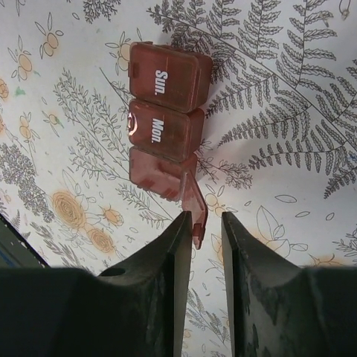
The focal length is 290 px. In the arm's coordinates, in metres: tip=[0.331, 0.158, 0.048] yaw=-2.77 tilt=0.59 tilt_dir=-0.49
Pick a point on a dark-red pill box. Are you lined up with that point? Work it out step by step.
Dark-red pill box: at (166, 112)
Where the gripper would land: (205, 219)
Gap right in the picture ≈ -0.028 m
Gap up in the picture ≈ 0.050 m
Picture right, in the arm's axes = (cos(yaw), sin(yaw)) = (cos(-2.77), sin(-2.77)) = (-0.932, -0.363)
Picture up, in the arm's axes = (-sin(yaw), cos(yaw)) = (0.363, -0.932)
Move = gap right × picture right + gap up × picture up = -0.028 × (-0.932, -0.363) + 0.050 × (0.363, -0.932) = (0.044, -0.036) m
Target = tip + move = (0.331, 0.158) + (0.044, -0.036) = (0.375, 0.122) m
Distance to move = √(0.044² + (-0.036)²) = 0.057 m
Lined up (within 0.02 m)? 0.057 ≥ 0.02, so no
